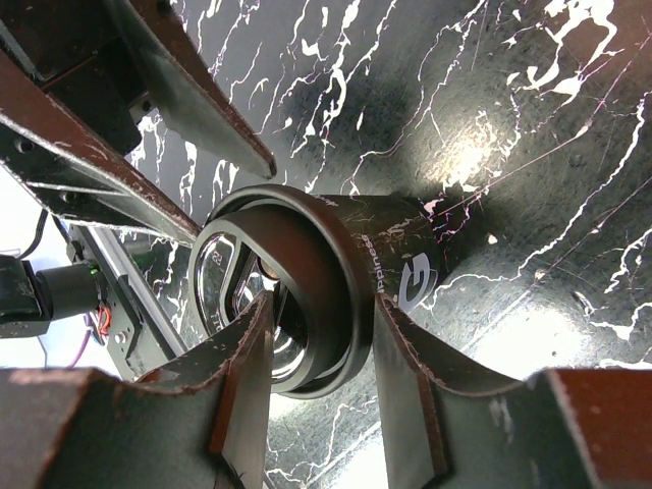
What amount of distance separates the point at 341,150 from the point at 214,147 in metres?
0.08

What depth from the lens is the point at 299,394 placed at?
0.504 feet

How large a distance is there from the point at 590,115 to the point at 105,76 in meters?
0.21

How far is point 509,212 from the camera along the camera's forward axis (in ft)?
0.63

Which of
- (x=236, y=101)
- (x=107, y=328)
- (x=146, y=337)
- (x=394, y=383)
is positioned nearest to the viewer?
(x=394, y=383)

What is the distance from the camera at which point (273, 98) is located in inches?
10.97

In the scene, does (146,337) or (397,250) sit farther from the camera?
(146,337)

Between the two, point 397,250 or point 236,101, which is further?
point 236,101

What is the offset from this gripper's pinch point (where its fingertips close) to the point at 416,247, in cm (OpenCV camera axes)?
(4.2, -2.0, 3.8)

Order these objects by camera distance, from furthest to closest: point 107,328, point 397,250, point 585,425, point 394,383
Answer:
1. point 107,328
2. point 397,250
3. point 394,383
4. point 585,425

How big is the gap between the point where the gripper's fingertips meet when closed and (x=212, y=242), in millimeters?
50

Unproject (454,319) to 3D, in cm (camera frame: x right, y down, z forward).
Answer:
(6.8, 3.8, 21.7)

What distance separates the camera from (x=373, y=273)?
0.502 ft

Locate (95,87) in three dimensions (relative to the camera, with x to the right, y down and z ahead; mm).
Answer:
(-107, -73, 179)

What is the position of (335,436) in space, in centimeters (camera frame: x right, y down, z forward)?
(0.4, 13.6, 28.9)

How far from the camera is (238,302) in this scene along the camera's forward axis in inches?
6.27

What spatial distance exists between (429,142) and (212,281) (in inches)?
5.20

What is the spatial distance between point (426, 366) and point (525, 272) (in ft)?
0.44

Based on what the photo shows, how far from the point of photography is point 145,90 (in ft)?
0.68

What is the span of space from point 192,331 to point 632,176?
367 mm

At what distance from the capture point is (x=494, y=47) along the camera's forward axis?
18.5cm

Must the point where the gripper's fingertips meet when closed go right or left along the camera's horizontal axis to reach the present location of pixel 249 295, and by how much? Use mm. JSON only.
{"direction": "left", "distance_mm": 30}

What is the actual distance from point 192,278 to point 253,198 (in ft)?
0.14

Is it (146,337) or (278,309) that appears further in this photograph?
(146,337)

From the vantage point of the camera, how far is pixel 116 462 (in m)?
0.04

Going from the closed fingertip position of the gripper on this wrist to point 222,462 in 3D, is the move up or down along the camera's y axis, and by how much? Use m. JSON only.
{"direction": "down", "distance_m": 0.017}

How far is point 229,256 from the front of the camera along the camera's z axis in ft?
0.51
